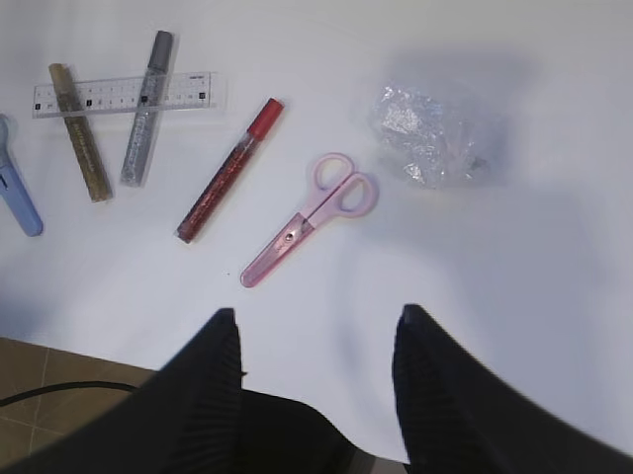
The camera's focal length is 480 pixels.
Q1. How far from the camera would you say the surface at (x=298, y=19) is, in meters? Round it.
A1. Depth: 0.39 m.

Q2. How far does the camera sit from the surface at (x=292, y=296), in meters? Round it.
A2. 0.36 m from the camera.

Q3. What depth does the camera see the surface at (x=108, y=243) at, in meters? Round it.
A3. Looks like 0.40 m.

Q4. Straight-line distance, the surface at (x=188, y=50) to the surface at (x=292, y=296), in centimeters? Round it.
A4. I'd say 22 cm.

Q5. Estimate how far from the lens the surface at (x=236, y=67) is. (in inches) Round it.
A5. It's 16 in away.

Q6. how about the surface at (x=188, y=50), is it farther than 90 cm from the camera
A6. No.

